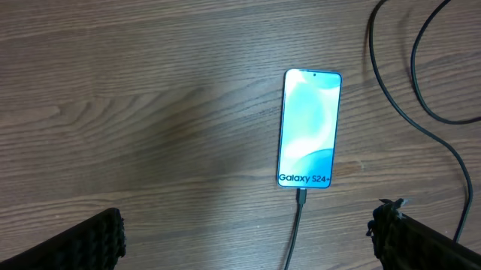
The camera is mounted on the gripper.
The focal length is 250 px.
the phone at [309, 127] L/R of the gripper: right
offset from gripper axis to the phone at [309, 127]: right by 0.09 m, down by 0.06 m
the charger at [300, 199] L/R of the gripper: right
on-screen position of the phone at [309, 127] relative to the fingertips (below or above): above
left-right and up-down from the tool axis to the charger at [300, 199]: right by 0.08 m, down by 0.16 m
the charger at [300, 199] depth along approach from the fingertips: 0.20 m
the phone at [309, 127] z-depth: 0.33 m
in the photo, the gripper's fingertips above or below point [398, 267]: above
